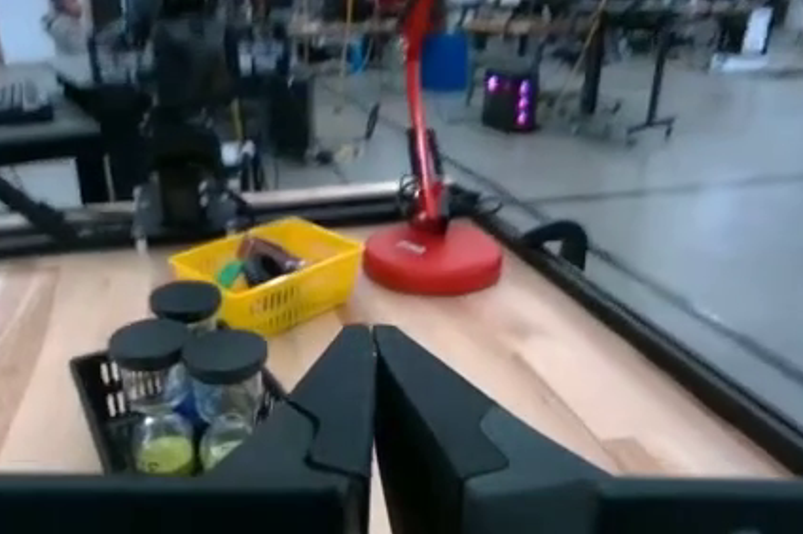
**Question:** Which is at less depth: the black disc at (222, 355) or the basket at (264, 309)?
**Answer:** The black disc.

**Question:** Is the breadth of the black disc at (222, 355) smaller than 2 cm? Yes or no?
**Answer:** No.

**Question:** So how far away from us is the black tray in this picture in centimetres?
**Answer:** About 41.8 cm.

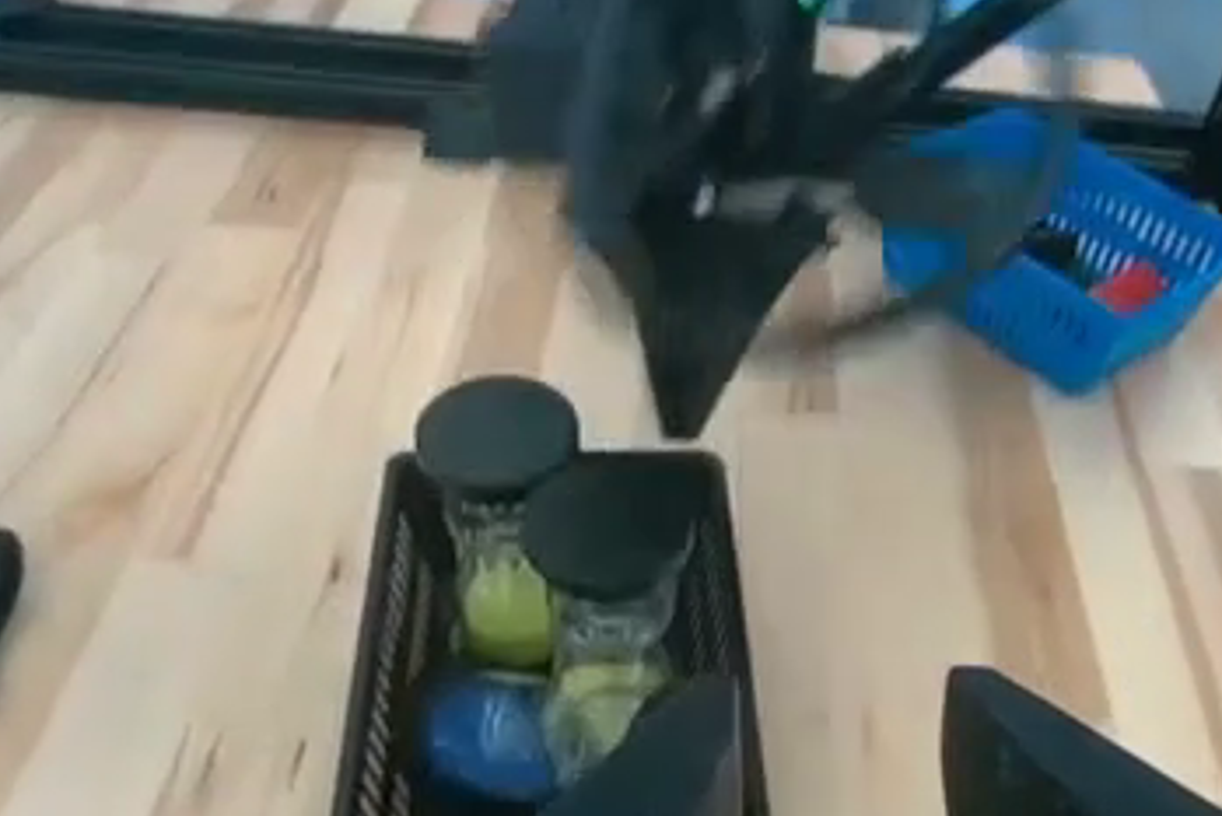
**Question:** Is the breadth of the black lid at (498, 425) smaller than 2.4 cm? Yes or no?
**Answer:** No.

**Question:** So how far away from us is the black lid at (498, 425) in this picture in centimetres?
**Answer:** About 32.5 cm.

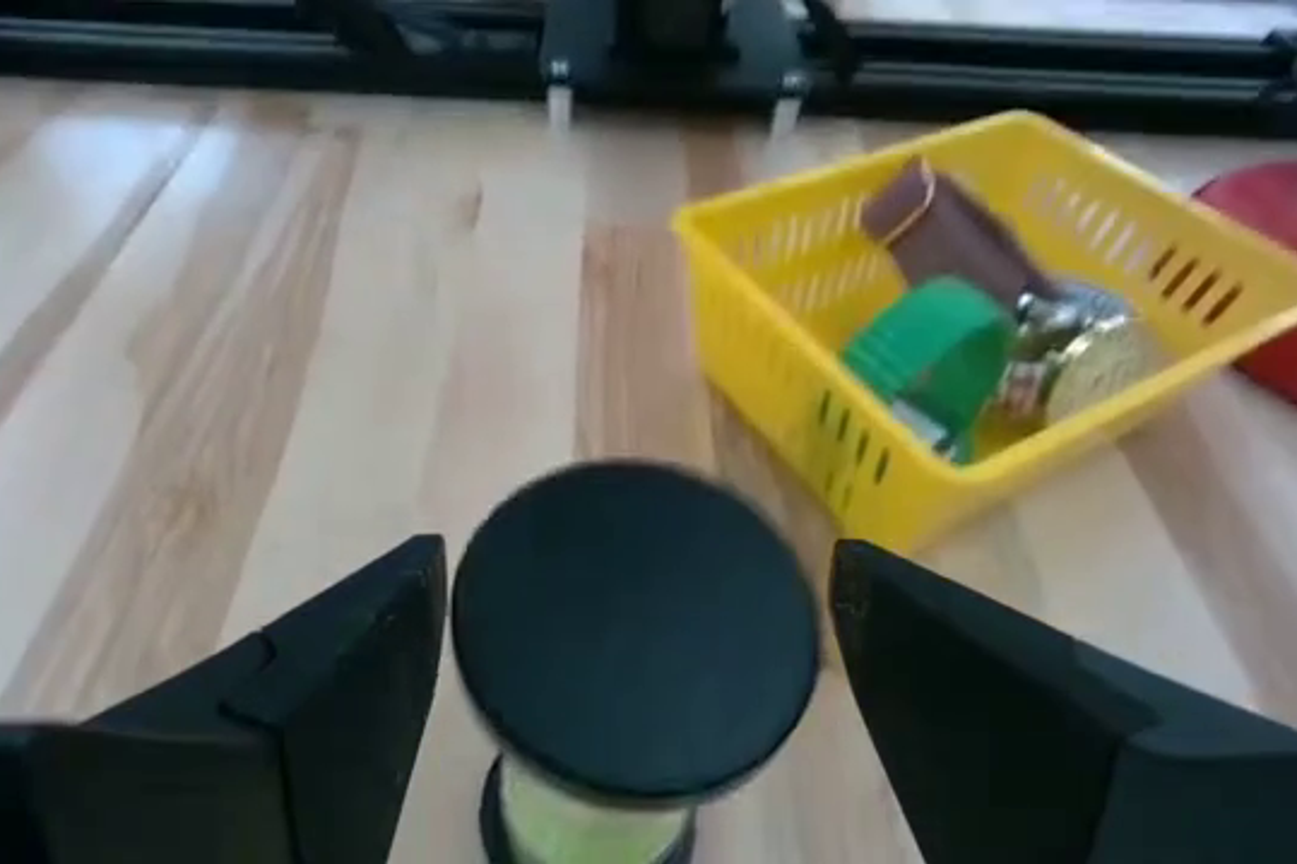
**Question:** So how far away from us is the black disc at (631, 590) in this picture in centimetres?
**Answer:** About 9.3 cm.

